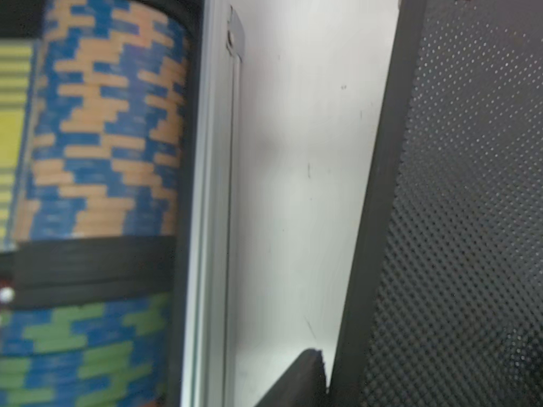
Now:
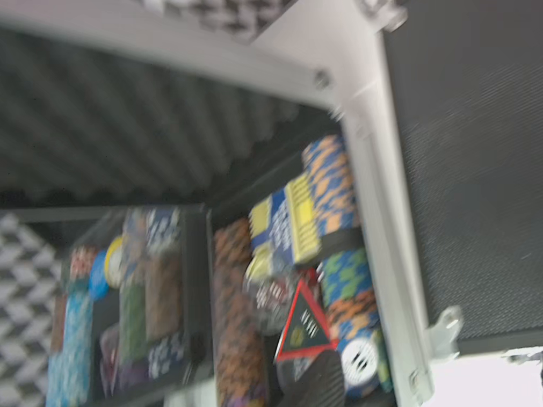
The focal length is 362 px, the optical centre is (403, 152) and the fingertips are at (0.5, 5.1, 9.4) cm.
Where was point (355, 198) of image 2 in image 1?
[184, 173]
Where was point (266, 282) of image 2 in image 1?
out of view
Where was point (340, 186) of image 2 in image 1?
[154, 131]
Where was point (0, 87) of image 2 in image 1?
out of view
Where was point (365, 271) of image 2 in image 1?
[161, 356]
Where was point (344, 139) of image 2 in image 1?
[199, 33]
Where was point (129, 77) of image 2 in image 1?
out of view
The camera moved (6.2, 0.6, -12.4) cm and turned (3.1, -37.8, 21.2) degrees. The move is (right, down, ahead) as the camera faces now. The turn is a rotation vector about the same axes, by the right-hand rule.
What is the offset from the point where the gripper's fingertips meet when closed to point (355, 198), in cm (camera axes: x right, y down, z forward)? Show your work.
In image 1: (184, 173)
Lens distortion: small
Without the rotation = (184, 173) rotated by (-3.1, 37.8, -21.2) degrees = (462, 216)
Parallax in x = 462 - 355 = 107 px
Pixels from centre = 462 - 403 = 59 px
Depth = (focal length · move right - pixels from centre · move ahead) / parallax = (362 · 6.2 - 59 · (-12.4)) / 107 = (2244.4 - (-731.6)) / 107 = 2976 / 107 = 27.8 cm
Right of the camera ≈ -3.7 cm
Down from the camera ≈ 3.3 cm
From the fingertips = (right, down, depth) - fingertips = (-3.7, 3.3, 27.8) - (0.5, 5.1, 9.4) = (-4.2, -1.8, 18.4) cm
Between the fingers? no
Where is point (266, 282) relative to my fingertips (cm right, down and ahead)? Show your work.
In image 1: out of view, so can't triangulate
Estimated depth ≈ 29.5 cm
Right of the camera ≈ -11.3 cm
Down from the camera ≈ 9.9 cm
From the fingertips = (right, down, depth) - fingertips = (-11.3, 9.9, 29.5) - (0.5, 5.1, 9.4) = (-11.8, 4.8, 20.1) cm
Between the fingers? no
